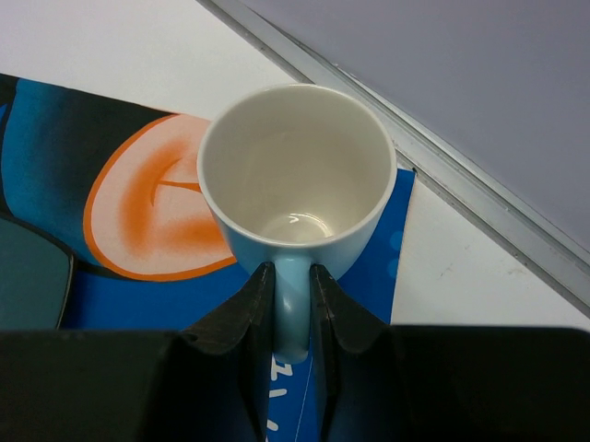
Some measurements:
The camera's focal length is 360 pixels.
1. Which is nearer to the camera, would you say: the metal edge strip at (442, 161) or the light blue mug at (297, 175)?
The light blue mug.
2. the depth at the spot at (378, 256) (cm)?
25.7 cm.
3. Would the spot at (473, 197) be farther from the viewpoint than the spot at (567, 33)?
Yes.
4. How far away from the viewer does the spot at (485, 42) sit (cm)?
20.7 cm.
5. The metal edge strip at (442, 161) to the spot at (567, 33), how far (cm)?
12.4 cm.
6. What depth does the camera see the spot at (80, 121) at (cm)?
29.6 cm.
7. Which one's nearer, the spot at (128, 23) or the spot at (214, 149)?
The spot at (214, 149).
